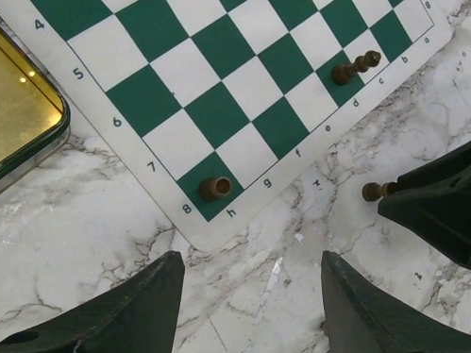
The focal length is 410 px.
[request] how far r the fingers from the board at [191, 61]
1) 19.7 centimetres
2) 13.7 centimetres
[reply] 1)
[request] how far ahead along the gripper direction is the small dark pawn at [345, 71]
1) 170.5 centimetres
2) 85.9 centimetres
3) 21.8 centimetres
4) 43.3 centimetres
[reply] 3)
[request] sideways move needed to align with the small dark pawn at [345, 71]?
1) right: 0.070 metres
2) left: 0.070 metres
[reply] 1)
